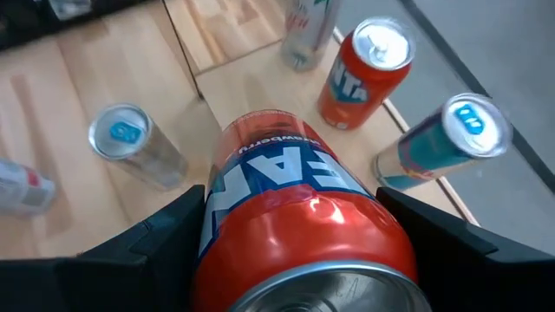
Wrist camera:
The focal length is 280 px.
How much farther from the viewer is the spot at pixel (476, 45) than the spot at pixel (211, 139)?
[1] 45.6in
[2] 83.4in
1
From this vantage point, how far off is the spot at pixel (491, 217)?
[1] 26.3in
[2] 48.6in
2
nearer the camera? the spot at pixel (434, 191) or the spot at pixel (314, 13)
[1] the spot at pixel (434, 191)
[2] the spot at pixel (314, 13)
2
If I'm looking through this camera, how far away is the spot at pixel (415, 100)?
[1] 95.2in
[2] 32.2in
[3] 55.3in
3
